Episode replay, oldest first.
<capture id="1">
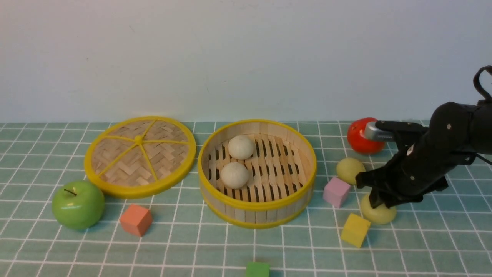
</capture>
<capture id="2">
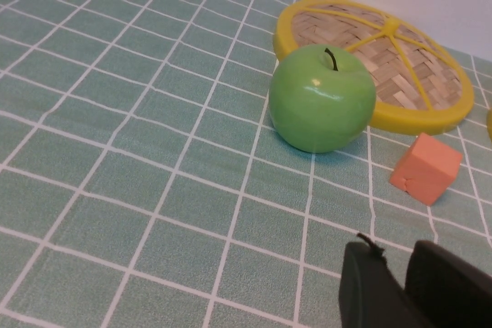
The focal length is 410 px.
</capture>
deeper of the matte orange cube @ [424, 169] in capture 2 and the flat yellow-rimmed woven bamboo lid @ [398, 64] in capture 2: the flat yellow-rimmed woven bamboo lid
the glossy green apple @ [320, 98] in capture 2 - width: 3.1 inches
